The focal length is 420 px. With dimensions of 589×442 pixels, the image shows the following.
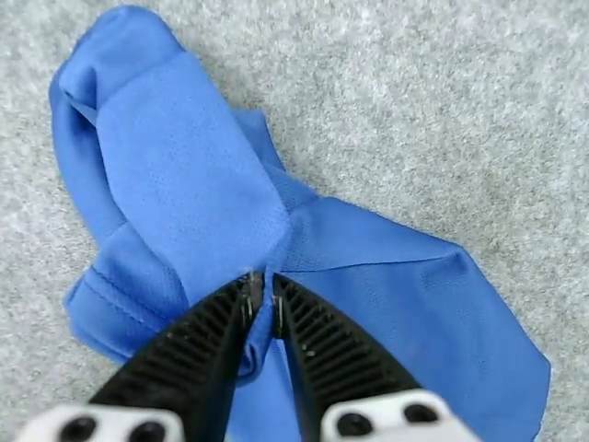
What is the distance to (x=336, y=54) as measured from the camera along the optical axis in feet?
0.591

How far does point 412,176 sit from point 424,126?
0.92 inches

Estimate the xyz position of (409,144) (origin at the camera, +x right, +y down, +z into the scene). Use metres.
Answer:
(0.059, -0.033, 0.195)

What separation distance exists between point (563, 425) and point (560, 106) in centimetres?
18.3

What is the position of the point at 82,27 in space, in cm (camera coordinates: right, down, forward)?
(-8.7, -8.1, 18.2)

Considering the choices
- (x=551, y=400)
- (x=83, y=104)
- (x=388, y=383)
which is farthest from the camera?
(x=551, y=400)

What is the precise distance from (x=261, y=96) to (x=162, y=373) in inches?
5.02

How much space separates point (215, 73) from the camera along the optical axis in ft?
0.588

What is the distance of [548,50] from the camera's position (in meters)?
0.184

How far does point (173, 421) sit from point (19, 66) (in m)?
0.175

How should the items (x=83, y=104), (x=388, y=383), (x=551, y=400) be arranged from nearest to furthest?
(x=388, y=383) → (x=83, y=104) → (x=551, y=400)

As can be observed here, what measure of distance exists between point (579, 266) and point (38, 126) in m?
0.271

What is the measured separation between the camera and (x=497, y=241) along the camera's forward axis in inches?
8.29

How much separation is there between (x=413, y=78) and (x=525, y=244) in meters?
0.102

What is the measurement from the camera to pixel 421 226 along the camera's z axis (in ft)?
0.671

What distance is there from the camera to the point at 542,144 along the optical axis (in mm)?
196

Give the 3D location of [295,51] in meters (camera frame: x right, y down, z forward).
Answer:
(0.006, -0.070, 0.178)

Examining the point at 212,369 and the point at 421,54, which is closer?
the point at 212,369

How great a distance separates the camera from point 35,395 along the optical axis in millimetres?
219

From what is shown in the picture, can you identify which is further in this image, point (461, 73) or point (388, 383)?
point (461, 73)

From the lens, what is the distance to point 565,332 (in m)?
0.225

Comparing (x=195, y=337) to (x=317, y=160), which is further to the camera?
(x=317, y=160)

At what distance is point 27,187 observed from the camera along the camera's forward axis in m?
0.197
